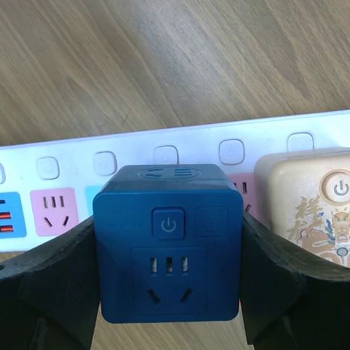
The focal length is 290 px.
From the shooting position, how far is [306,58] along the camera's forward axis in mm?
189

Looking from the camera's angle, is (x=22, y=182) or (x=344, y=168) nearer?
(x=344, y=168)

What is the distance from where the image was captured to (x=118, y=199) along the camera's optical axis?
112mm

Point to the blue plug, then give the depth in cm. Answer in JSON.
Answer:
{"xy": [168, 252], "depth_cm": 11.3}

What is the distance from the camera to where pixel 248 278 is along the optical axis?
4.23 inches

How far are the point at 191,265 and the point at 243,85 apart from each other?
13.5 cm

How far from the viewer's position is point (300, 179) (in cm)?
11.7

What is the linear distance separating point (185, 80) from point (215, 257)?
5.30 inches

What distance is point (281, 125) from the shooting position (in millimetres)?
168

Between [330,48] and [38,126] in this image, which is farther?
[38,126]

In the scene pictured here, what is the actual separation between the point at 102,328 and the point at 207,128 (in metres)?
0.192

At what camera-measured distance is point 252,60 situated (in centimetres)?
19.5

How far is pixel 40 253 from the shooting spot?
0.090 metres

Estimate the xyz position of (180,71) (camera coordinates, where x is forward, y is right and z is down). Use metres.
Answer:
(0.204, 0.004, -0.073)

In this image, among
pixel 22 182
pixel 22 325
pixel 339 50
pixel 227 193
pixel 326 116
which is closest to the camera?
pixel 22 325

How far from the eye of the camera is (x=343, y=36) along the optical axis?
0.601 feet

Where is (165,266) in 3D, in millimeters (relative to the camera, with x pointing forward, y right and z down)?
(114, -4, 37)

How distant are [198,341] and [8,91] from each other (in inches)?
9.84
